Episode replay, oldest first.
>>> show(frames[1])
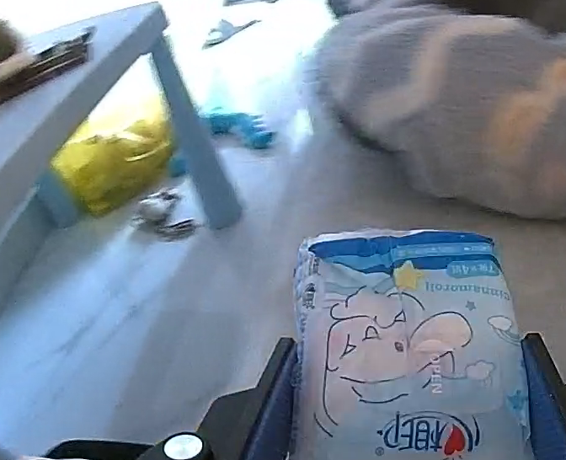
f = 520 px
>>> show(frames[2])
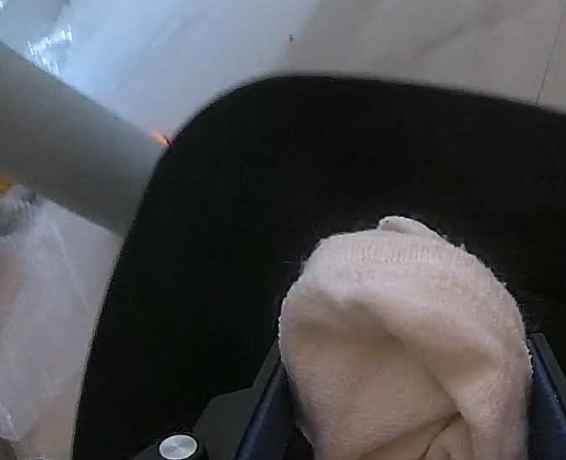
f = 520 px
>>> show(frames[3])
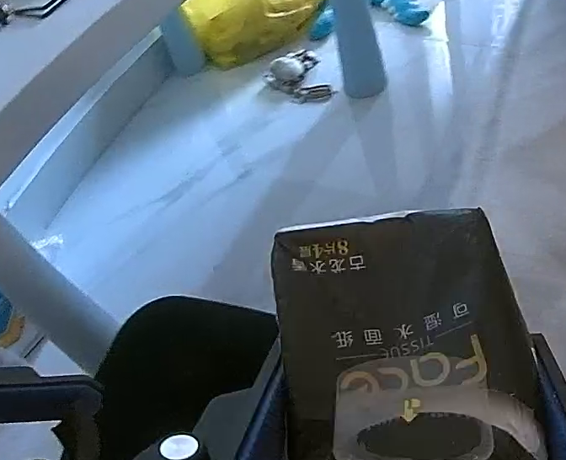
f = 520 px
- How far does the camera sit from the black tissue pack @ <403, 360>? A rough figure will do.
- 10cm
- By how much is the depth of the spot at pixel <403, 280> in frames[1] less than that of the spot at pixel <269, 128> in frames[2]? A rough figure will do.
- 8cm
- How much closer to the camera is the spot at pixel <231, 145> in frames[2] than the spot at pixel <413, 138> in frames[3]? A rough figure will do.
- 64cm
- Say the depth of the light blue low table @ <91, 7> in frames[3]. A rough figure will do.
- 43cm
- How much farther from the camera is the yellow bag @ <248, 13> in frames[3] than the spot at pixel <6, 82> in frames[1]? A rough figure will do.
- 41cm
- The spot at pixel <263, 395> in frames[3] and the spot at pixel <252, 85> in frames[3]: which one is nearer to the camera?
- The spot at pixel <263, 395> in frames[3]
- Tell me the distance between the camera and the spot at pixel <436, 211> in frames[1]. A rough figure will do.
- 30cm
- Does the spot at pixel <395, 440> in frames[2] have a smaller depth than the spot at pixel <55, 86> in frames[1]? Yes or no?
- Yes
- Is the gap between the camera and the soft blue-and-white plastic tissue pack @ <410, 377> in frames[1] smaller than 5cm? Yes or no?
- No
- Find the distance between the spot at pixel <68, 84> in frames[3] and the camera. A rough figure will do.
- 39cm
